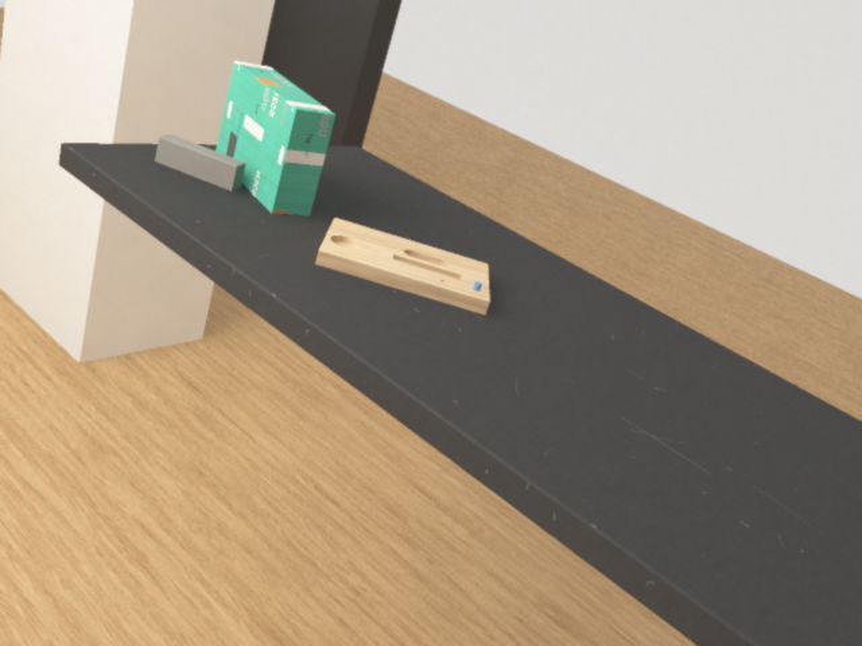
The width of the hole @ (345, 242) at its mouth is 34 millimetres.
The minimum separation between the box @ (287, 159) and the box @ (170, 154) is 7 millimetres.
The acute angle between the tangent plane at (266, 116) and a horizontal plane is 90 deg.
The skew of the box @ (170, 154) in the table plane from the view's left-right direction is 15 deg.
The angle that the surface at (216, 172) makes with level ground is 90 deg.
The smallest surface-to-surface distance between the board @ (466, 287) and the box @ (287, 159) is 38 millimetres.
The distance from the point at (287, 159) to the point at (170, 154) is 158 millimetres.
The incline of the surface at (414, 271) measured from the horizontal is 4 deg.
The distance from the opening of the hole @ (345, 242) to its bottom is 8 millimetres.
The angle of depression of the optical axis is 24 deg.
